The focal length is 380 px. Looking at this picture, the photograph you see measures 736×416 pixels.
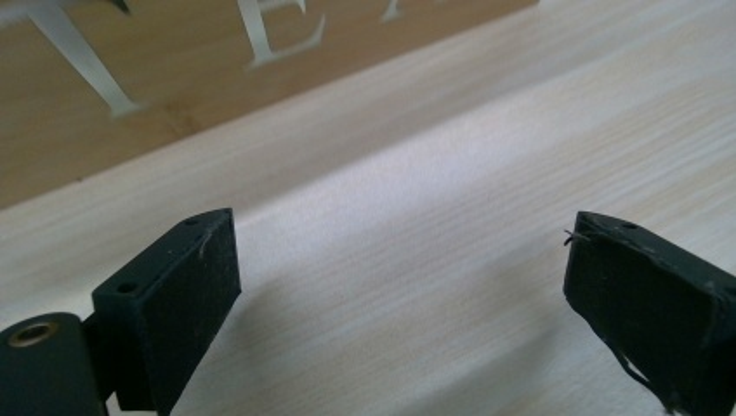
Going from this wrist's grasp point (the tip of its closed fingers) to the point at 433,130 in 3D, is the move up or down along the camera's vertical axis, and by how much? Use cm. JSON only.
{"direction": "up", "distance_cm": 3.4}

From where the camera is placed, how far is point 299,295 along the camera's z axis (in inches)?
4.09

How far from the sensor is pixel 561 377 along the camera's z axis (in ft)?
0.309

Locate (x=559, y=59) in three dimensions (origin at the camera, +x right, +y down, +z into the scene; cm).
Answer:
(7.5, -5.8, 14.7)

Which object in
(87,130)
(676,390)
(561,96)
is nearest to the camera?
(676,390)

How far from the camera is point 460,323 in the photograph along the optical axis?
0.329 feet

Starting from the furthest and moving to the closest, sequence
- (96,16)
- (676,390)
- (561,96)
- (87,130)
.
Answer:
(561,96) > (87,130) > (96,16) > (676,390)

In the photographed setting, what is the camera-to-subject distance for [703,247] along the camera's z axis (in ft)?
0.361

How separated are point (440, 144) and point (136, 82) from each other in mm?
93

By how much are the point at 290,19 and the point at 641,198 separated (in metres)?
0.122

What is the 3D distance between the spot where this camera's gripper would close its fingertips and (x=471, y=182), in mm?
29

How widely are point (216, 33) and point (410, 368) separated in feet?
0.343

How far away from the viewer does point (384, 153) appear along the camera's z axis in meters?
0.126

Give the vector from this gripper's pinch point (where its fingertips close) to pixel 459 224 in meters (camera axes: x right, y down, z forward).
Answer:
(0.018, -0.003, 0.000)

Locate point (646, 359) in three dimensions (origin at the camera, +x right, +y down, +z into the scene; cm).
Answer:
(5.2, 2.8, 6.9)

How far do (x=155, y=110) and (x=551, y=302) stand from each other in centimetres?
12.8

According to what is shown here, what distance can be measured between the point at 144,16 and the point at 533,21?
0.473 feet

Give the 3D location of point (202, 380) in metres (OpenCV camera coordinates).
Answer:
(-0.042, 0.043, 0.094)

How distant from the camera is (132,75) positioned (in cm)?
10.3

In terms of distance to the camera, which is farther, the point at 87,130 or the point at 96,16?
the point at 87,130

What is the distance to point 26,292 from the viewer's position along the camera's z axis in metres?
0.104

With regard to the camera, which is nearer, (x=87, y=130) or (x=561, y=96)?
(x=87, y=130)

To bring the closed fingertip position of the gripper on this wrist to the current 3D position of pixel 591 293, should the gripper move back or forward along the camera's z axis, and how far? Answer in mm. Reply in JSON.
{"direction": "back", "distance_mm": 32}

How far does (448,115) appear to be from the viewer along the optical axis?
133 millimetres

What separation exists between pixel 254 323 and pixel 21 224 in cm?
8.1

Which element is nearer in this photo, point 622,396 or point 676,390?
point 676,390

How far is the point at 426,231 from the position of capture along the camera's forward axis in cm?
11.3
